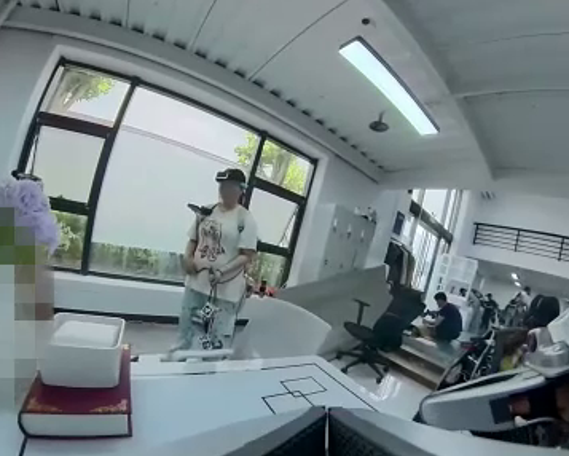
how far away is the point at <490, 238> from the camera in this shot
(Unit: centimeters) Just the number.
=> 464.6
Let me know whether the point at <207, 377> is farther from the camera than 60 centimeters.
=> no
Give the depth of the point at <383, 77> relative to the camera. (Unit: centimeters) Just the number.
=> 165.9
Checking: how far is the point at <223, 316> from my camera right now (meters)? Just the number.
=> 1.602
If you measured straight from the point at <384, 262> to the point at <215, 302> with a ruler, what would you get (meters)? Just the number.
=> 3.234
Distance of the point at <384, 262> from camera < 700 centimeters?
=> yes
